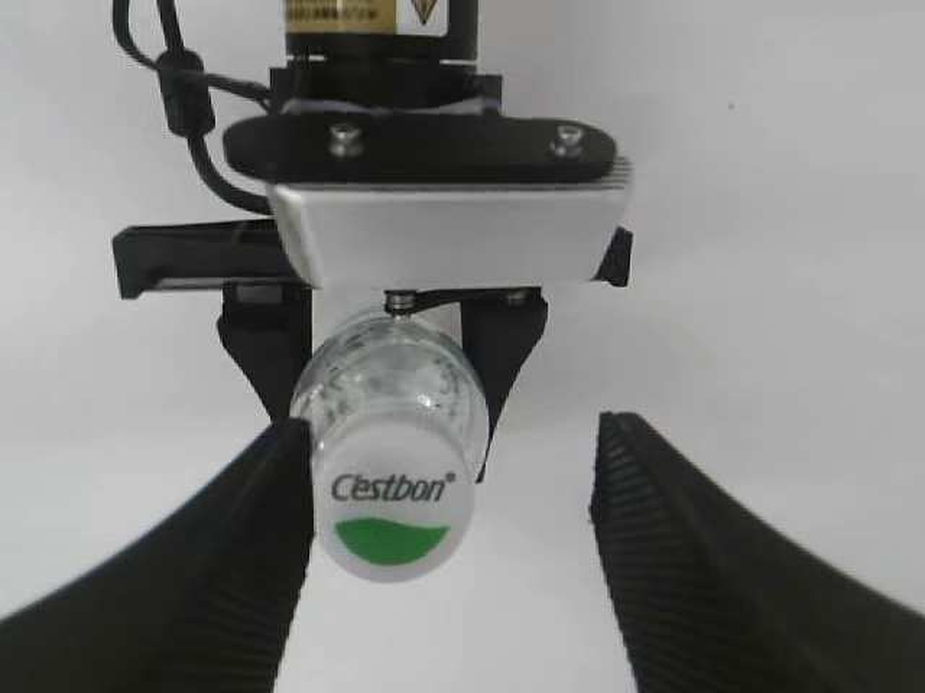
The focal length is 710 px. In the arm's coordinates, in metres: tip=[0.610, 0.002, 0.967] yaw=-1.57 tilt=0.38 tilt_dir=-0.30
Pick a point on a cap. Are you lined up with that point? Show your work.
Cap: at (392, 513)
Where the gripper would land: (448, 446)
Gap right in the image ≈ -0.011 m
Gap up in the image ≈ -0.012 m
Image right, in the arm's axes = (cos(yaw), sin(yaw)) = (cos(-1.57), sin(-1.57)) = (0.001, -1.000)
Image up, in the arm's axes = (-sin(yaw), cos(yaw)) = (1.000, 0.001)
Move = gap right * image right + gap up * image up = -0.011 * (0.001, -1.000) + (-0.012) * (1.000, 0.001) = (-0.012, 0.011) m
Goal = tip + move = (0.610, 0.002) + (-0.012, 0.011) = (0.598, 0.013) m
Length of the move = sqrt((-0.012)^2 + 0.011^2) = 0.016 m
Lined up (within 0.02 m)? 0.016 < 0.02, so yes
